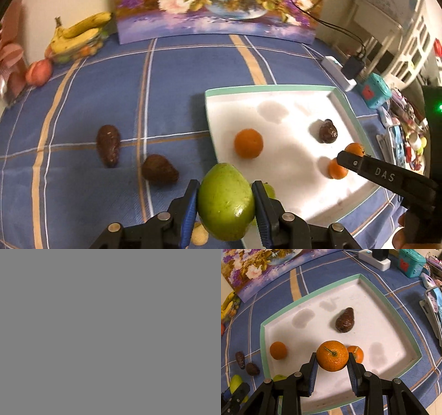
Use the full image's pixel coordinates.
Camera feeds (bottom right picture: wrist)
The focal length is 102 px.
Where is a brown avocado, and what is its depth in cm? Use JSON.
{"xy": [345, 320], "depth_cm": 17.5}
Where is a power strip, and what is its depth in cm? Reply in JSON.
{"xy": [374, 259], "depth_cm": 24.3}
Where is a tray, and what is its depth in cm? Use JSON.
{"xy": [313, 293], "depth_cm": 22.3}
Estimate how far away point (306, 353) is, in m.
0.197
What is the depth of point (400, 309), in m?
0.193
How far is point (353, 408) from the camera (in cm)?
13.7
